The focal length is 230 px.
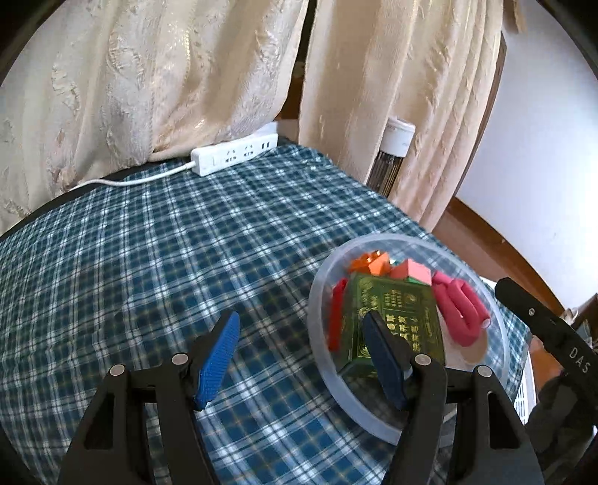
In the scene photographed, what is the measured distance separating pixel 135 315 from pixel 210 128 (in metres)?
0.317

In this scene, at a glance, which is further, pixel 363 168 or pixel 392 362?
pixel 363 168

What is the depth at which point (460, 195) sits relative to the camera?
200.4cm

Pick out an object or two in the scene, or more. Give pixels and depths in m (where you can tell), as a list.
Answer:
- white power strip (235, 157): 0.384 m
- green box (392, 317)
- red curler (336, 317): 0.177 m
- checked table (149, 261): 0.214 m
- clear bowl (318, 335)
- curtains (149, 93): 0.236 m

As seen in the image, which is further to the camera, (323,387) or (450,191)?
(450,191)

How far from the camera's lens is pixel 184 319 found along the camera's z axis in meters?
0.178

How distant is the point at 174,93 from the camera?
282 millimetres

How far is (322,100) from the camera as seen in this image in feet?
1.570

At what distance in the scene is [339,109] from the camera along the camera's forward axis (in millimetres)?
476

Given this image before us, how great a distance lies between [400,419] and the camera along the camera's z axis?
13.8 cm

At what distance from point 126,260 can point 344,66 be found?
567 millimetres

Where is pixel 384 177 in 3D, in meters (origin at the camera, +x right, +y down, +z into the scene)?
(0.253, -0.226, 0.629)

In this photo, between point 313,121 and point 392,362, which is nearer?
point 392,362

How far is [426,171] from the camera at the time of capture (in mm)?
1004

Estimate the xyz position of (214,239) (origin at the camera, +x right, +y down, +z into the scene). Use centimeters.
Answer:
(-9.8, -1.5, 25.2)

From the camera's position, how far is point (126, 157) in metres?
0.303

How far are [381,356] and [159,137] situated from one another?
0.454 metres

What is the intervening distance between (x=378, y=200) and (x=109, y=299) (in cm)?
40.5
